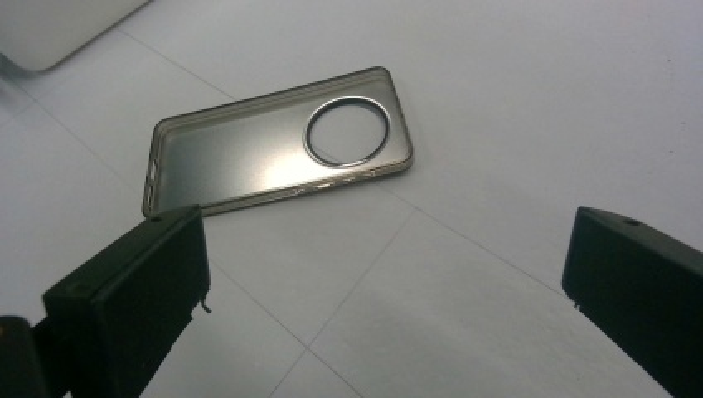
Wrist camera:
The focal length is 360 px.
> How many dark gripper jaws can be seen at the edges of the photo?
Two jaws
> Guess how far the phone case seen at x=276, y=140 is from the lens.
Maybe 0.239 m.
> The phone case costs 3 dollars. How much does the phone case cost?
The phone case costs 3 dollars.
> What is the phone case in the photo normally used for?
It is used to protect a phone from scratches and knocks.
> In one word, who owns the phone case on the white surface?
Unknown
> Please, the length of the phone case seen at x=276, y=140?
It's 0.173 m long.
